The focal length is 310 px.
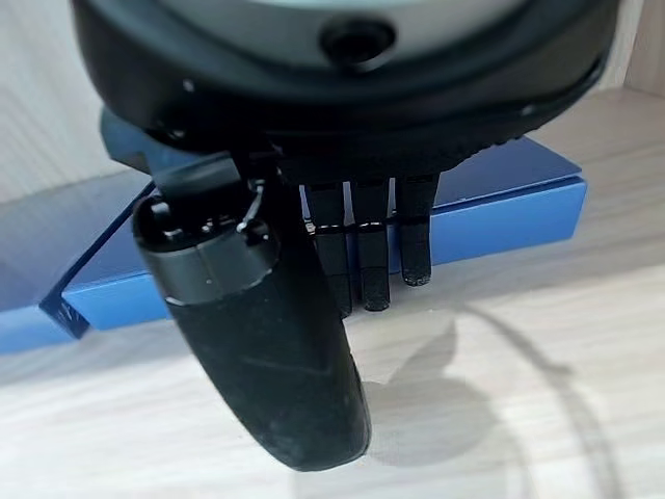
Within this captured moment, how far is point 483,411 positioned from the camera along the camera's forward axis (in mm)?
121

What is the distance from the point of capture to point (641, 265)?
15.3 centimetres

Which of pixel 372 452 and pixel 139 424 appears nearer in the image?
pixel 372 452

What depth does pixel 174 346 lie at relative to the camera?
0.18 meters

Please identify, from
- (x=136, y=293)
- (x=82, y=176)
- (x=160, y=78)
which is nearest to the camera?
(x=160, y=78)

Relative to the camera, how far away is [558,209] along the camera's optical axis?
170 mm

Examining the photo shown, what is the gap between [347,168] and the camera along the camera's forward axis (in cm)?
7.3

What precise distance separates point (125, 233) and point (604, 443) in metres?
0.28

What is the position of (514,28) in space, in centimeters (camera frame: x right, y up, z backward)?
(2.4, 3.0, -4.1)

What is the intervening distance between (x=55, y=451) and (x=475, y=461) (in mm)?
183

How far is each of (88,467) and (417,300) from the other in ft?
0.56

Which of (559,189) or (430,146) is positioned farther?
(559,189)

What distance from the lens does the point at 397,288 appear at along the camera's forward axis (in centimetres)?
17.9

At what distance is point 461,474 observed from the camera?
0.351 feet

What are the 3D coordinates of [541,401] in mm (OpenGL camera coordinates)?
(79, -53, -119)

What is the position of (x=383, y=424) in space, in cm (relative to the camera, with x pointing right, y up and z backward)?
(2.1, -6.5, -12.5)

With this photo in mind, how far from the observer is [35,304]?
7.01 inches

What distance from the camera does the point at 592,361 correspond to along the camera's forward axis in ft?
0.41

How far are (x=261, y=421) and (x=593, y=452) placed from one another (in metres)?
0.11

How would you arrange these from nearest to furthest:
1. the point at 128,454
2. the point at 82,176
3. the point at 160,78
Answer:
the point at 160,78 → the point at 128,454 → the point at 82,176

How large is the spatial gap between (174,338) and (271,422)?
5.50 inches

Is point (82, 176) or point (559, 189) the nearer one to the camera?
point (559, 189)

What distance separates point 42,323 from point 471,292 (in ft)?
0.81
